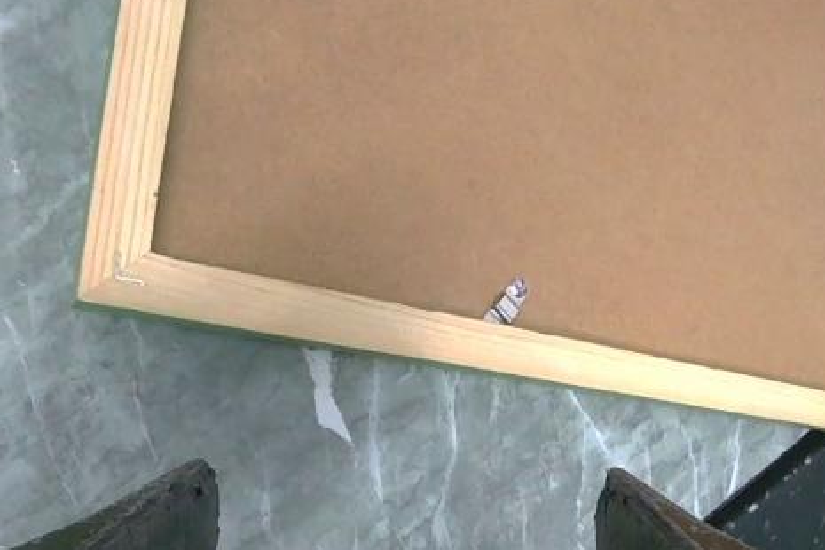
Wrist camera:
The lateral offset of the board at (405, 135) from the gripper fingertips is 5mm left.
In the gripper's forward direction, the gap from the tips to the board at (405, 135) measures 124mm.
